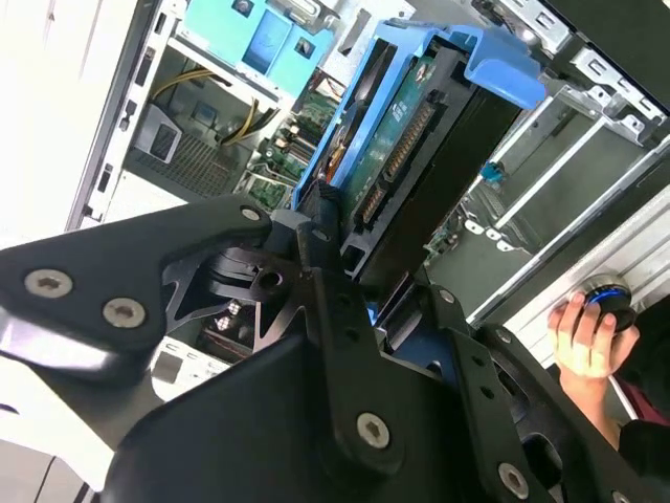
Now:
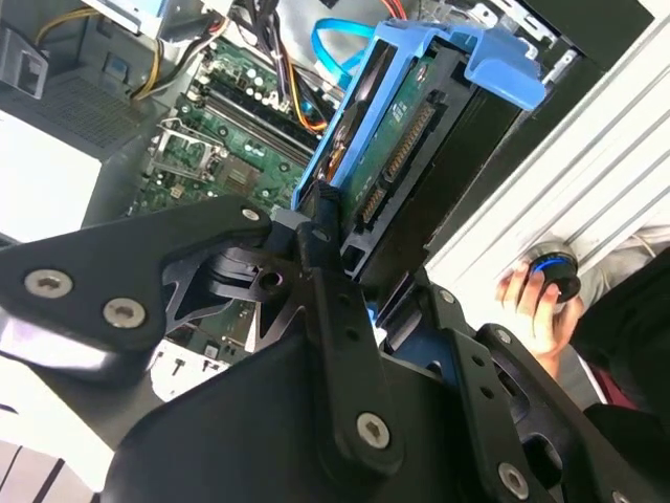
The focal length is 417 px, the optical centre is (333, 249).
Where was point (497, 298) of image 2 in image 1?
[551, 326]
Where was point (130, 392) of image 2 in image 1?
on the gripper
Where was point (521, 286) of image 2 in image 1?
[577, 316]
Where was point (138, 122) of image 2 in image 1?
[233, 170]
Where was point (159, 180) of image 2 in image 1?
hidden
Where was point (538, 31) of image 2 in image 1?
[649, 110]
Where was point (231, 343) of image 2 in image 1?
hidden
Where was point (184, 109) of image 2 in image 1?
[268, 153]
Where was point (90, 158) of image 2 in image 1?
hidden
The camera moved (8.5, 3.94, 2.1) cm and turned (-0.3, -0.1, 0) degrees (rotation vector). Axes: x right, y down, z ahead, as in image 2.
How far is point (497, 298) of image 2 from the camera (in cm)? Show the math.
Match in image 1: (551, 326)
Lens distortion: small
Without the rotation = (551, 326) rotated by (0.3, 0.1, 0) degrees = (552, 324)
Parallax in x = 552 - 497 = 55 px
Pixels from centre = 552 - 333 = 219 px
Depth = (focal length * move right - pixels from centre * move ahead) / parallax = (417 * 8.5 - 219 * 2.1) / 55 = (3544.5 - 459.9) / 55 = 3084.6 / 55 = 56.1 cm
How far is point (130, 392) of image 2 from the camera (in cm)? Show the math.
Match in image 1: it moves with the camera, so can't triangulate
Depth by eye ≈ 6.6 cm
